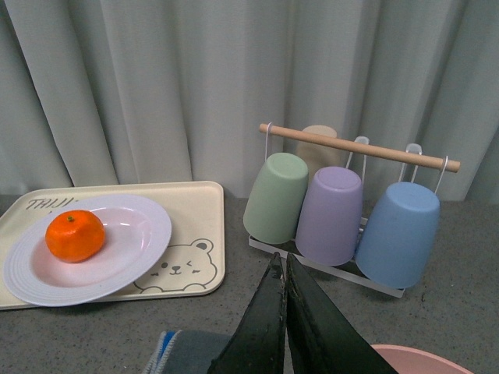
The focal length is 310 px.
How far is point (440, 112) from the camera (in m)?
0.549
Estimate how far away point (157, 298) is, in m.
0.407
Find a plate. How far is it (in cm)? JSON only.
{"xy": [132, 257], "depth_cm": 45.4}
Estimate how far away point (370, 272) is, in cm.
36.3
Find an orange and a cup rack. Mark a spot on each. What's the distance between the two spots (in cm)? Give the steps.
Orange: pixel (75, 236), depth ≈ 42.5 cm
Cup rack: pixel (359, 146), depth ≈ 40.5 cm
Gap across the image ≈ 40.2 cm
Depth gap = 42.5 - 40.5 = 2.0 cm
Straight-line distance = √(gap across the image² + depth gap²) = √(40.2² + 2.0²) = 40.2 cm
